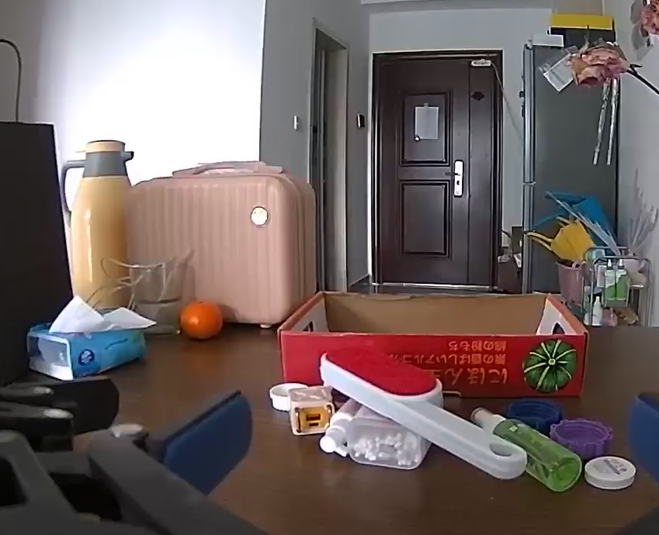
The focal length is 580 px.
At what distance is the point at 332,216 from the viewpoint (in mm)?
4674

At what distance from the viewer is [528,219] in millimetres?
3332

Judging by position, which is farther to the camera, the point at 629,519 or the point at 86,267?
the point at 86,267

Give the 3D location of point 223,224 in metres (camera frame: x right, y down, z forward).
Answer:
(-0.170, -0.067, 0.905)

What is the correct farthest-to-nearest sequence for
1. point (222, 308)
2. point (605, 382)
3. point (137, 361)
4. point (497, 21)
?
1. point (497, 21)
2. point (222, 308)
3. point (137, 361)
4. point (605, 382)

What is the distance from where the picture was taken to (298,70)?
12.170 ft

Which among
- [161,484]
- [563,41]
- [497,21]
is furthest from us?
[497,21]

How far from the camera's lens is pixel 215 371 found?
0.723m

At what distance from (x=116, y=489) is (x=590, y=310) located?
2505 mm

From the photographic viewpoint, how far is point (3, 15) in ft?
12.546

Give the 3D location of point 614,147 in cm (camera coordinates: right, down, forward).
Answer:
(165.4, -71.6, 304.8)

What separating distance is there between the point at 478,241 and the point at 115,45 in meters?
3.503

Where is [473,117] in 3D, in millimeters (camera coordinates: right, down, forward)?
(1271, -1366, 4989)

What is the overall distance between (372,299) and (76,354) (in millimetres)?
423

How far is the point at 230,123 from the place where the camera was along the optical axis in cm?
327.4

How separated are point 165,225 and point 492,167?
4.492 meters

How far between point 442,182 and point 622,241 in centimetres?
244.9

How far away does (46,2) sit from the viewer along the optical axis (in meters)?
3.667

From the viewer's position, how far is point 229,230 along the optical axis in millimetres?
904

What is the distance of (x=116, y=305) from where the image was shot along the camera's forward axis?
99.8cm

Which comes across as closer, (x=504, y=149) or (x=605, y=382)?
(x=605, y=382)

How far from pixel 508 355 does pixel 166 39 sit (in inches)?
133.28
